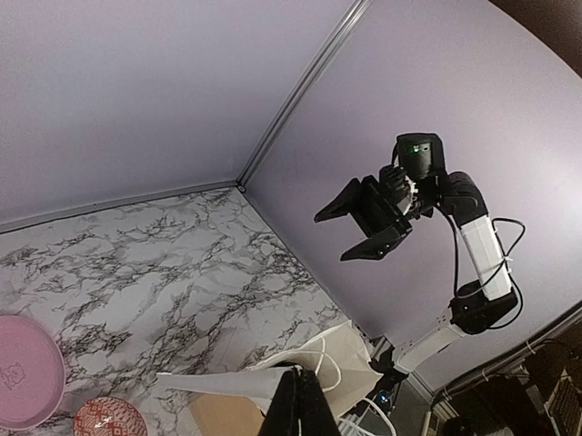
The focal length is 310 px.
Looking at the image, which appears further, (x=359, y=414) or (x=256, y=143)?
(x=256, y=143)

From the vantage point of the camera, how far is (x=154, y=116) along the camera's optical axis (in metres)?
0.62

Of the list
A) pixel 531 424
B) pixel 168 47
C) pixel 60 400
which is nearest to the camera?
pixel 60 400

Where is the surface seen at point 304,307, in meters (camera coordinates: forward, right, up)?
(0.824, 0.020, -0.228)

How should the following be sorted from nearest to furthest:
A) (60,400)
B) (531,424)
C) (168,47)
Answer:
(60,400) < (168,47) < (531,424)

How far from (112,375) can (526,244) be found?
962mm

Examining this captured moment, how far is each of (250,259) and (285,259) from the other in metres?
0.13

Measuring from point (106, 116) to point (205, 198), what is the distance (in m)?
0.43

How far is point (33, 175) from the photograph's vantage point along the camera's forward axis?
46.8 centimetres

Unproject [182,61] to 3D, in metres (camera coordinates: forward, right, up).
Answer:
(0.552, -0.240, 0.342)

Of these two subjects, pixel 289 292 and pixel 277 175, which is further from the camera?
pixel 277 175

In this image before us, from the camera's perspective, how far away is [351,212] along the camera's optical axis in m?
0.45

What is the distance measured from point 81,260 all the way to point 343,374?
0.56 meters

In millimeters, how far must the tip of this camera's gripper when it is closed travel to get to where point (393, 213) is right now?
341

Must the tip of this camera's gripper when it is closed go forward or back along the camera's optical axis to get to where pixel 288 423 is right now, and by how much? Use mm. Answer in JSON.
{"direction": "back", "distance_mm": 29}

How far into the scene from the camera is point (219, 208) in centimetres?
91.7

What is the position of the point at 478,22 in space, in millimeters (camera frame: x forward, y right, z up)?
(577, 468, 520)

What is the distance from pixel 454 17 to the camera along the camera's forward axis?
0.61 metres

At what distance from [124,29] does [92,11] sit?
75 mm

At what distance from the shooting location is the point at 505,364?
67.7 centimetres

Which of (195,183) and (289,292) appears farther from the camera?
(195,183)

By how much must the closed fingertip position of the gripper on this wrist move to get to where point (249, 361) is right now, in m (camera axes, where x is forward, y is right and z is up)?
(0.529, -0.104, -0.246)

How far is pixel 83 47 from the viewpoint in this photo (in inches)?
14.74

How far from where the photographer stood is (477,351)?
29.35 inches

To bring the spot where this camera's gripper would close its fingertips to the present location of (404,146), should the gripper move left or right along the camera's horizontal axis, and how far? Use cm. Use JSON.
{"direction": "right", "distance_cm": 15.8}

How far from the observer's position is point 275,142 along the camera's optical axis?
1005 mm

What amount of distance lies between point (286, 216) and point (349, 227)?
9.04 inches
